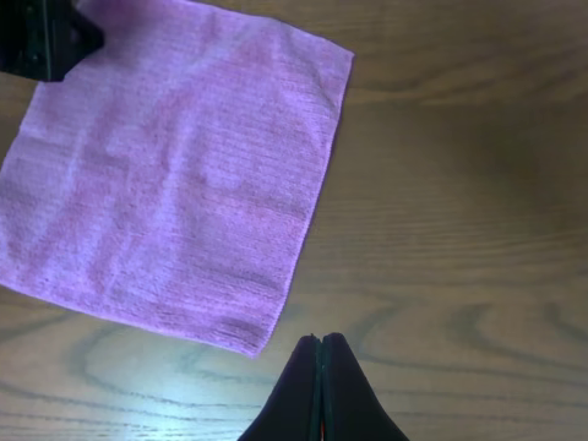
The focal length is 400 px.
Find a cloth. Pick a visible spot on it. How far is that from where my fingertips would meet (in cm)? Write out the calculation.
Where the fingertips would meet: pixel (315, 364), depth ~ 9.5 cm
Cloth: pixel (150, 206), depth ~ 35.3 cm
Forward = object depth - fingertip depth = 35.3 - 9.5 = 25.8 cm
Right of the fingertips ~ -14.8 cm
Down from the fingertips ~ -4.6 cm
Total distance = sqrt(forward**2 + right**2 + down**2) = sqrt(25.8**2 + (-14.8)**2 + (-4.6)**2) = 30.1 cm
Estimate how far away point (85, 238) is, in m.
0.35
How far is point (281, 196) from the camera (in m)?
0.35
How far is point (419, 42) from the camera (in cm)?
37.2
